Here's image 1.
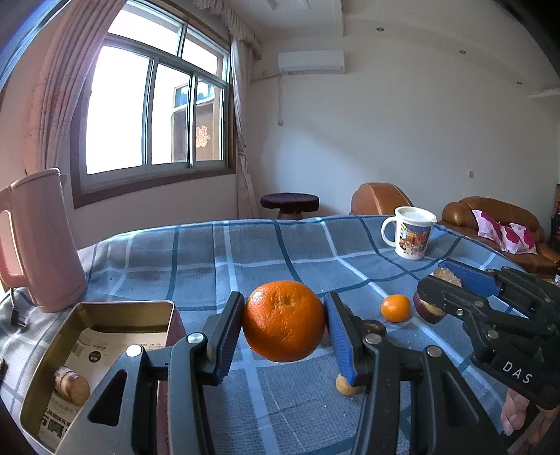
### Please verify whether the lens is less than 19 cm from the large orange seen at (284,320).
yes

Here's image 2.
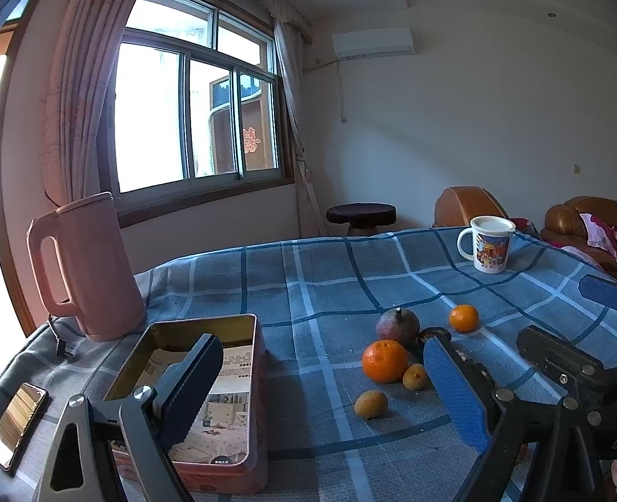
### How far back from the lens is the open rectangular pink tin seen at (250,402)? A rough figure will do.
roughly 18 cm

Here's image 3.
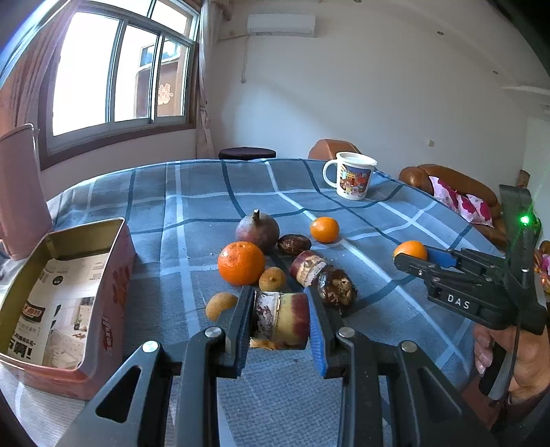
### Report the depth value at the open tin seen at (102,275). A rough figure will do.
roughly 12 cm

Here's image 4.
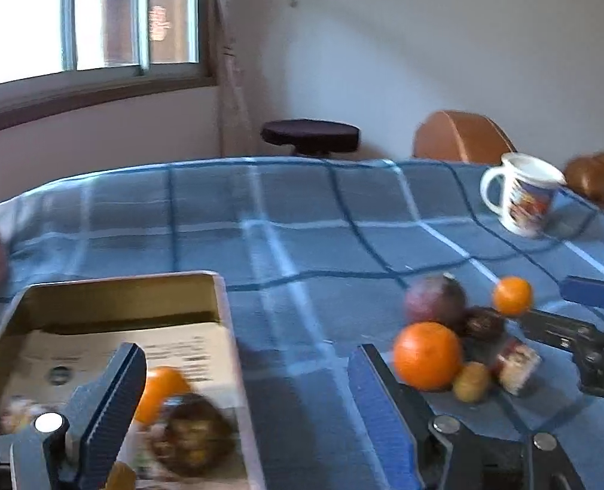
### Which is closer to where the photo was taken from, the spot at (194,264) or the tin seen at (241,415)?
the tin seen at (241,415)

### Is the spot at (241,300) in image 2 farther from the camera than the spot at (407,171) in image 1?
no

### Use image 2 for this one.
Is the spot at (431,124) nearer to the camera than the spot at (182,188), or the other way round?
the spot at (182,188)

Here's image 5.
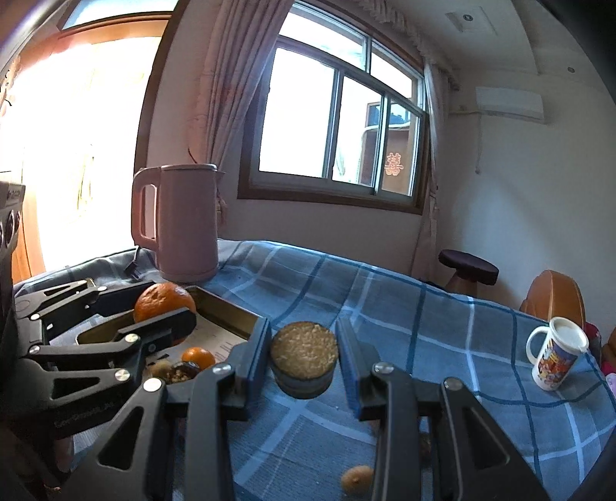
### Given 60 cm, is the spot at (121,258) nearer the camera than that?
yes

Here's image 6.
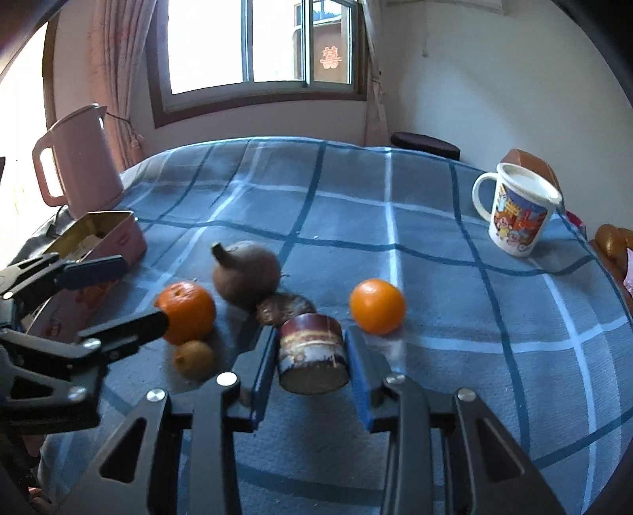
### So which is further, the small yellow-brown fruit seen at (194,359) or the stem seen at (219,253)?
the stem

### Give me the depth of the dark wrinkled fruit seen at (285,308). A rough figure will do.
roughly 15 cm

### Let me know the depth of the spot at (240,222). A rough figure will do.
roughly 26 cm

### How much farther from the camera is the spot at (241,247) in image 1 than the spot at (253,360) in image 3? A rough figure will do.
27 cm

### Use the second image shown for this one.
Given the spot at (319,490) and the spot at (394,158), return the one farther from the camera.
the spot at (394,158)

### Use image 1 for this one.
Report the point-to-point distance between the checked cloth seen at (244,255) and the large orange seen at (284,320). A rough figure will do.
roughly 30 cm

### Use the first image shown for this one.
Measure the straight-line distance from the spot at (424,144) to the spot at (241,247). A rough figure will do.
roughly 264 cm

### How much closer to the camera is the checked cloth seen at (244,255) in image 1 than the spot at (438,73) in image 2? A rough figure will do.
154 cm

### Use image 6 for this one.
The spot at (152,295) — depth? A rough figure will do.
roughly 18 cm

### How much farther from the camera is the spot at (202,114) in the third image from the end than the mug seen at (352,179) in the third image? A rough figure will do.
174 cm

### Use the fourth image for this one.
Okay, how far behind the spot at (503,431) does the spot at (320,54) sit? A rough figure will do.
roughly 218 cm

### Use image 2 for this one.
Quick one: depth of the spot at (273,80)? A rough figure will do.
roughly 215 cm

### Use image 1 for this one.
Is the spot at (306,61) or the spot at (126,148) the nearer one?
the spot at (126,148)

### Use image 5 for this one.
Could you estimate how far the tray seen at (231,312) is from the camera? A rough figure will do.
roughly 30 cm

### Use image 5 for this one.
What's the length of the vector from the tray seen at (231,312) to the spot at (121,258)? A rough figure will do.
roughly 34 cm

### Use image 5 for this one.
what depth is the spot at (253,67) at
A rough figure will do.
roughly 83 cm

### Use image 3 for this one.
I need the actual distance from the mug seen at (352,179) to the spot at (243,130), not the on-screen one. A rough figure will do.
roughly 235 cm

